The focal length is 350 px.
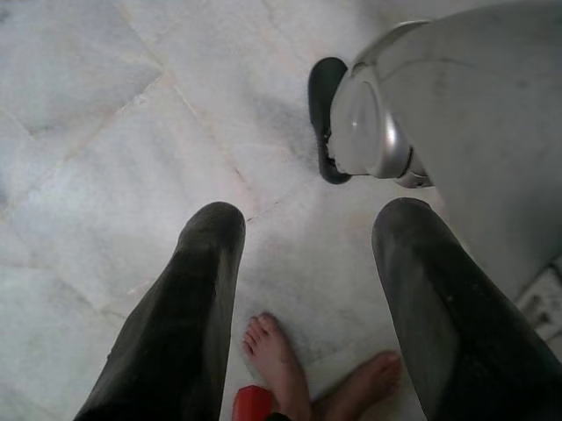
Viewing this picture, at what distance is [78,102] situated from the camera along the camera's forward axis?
524mm

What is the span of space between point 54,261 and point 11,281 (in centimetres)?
9.2

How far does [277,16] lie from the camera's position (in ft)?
1.615

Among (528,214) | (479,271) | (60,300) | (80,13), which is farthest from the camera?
(60,300)

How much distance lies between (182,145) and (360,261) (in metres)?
0.344

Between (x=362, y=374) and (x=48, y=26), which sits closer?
(x=48, y=26)

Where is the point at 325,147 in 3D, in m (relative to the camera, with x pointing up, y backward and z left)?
(0.094, -0.519, -0.060)

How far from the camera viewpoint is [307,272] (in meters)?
0.599

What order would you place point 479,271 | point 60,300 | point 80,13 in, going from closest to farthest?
point 479,271 < point 80,13 < point 60,300

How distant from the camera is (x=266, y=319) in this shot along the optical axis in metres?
0.597

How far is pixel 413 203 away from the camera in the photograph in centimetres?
9.6

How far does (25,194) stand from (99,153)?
14.8 centimetres

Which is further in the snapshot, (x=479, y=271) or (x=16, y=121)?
(x=16, y=121)

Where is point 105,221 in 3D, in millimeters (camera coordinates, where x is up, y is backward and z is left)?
(-16, -573, 293)

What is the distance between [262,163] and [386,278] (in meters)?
0.469

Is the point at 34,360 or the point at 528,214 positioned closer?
the point at 528,214

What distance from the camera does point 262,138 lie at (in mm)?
541

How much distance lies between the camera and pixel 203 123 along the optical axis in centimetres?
53.4

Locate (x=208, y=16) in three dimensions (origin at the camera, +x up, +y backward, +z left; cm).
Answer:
(27.7, -49.4, 10.8)

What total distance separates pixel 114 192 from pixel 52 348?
32.3 cm

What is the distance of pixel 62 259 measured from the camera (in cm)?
59.0

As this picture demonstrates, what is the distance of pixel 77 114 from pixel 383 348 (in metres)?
0.639

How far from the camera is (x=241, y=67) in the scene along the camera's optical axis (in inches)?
20.18
